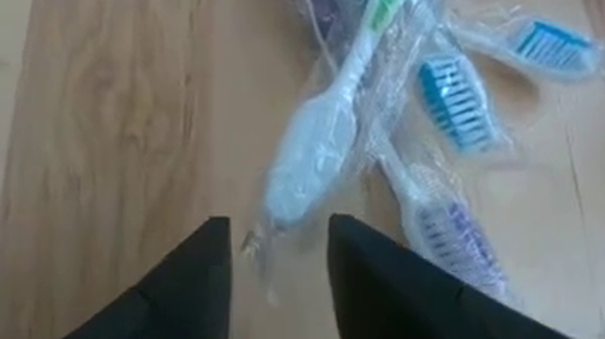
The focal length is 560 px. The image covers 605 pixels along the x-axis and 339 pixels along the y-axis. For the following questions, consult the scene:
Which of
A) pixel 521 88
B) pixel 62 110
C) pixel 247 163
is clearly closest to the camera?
pixel 62 110

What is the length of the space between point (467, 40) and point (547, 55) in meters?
0.026

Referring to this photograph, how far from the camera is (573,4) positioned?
0.774ft

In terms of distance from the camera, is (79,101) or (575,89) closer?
(79,101)

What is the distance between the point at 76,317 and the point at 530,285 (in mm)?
131

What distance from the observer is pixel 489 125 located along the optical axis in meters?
0.158

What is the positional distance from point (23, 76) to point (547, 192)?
0.163 meters

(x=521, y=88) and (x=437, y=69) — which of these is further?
(x=521, y=88)

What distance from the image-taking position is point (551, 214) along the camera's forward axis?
0.624 ft

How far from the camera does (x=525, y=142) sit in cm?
19.5

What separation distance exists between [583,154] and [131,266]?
16.5 cm

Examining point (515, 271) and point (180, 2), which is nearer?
point (180, 2)

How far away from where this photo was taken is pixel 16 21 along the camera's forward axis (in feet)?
0.391

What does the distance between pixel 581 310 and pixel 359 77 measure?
0.107 metres

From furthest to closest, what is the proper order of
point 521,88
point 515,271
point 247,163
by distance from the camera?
point 521,88, point 515,271, point 247,163

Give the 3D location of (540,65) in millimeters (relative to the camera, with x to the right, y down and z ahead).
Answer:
(77, -34, 190)

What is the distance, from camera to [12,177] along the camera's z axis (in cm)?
11.1

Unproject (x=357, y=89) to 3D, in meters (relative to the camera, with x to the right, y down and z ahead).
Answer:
(0.013, -0.019, 0.135)

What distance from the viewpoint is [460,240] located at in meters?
0.151

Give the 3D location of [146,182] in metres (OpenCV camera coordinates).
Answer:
(-0.036, 0.003, 0.125)

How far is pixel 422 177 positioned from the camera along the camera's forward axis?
15.4cm

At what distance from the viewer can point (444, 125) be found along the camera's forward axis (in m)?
0.156

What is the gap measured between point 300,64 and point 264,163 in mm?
33
